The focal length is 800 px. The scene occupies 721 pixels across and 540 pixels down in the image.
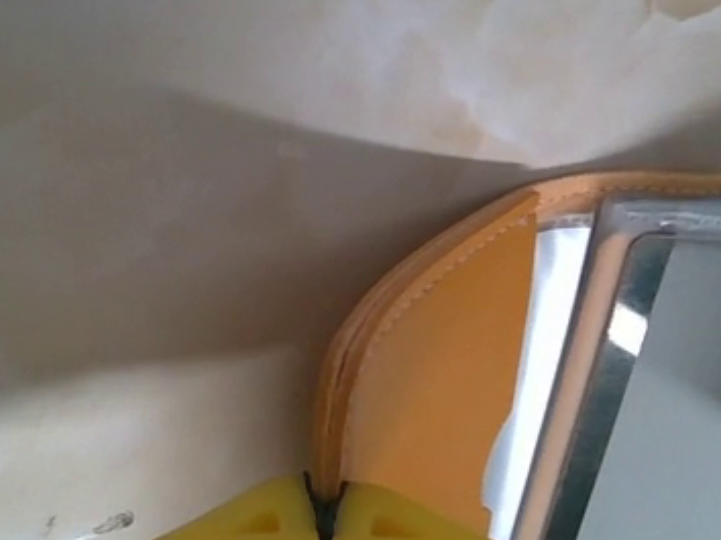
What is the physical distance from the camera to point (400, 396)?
4.52 inches

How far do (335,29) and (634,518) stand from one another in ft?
0.399

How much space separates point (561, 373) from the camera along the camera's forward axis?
0.144 m

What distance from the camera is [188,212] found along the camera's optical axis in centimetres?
9.5

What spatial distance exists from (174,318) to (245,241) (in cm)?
1.3

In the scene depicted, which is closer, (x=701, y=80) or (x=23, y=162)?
(x=23, y=162)

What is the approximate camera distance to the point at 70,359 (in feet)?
0.315

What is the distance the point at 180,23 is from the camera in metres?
0.082

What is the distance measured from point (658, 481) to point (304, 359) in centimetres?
8.4

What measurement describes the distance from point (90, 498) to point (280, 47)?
0.216ft

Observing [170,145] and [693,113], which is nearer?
[170,145]

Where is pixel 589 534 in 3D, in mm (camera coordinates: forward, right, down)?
(166, 46, 53)

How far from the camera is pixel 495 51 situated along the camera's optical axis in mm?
108

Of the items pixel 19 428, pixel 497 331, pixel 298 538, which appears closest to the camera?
pixel 298 538

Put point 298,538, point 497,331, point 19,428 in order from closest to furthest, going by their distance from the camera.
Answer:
1. point 298,538
2. point 19,428
3. point 497,331

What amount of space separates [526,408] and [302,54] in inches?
3.19

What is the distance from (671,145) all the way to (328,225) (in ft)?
0.228

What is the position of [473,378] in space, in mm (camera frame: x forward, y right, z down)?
(128, 18, 17)

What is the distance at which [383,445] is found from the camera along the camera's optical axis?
115mm

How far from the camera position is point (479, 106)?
4.40 inches

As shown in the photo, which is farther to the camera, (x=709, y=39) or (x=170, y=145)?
(x=709, y=39)

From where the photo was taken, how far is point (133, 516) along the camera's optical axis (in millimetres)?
116

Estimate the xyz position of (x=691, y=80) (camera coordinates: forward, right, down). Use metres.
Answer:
(0.135, 0.055, -0.032)
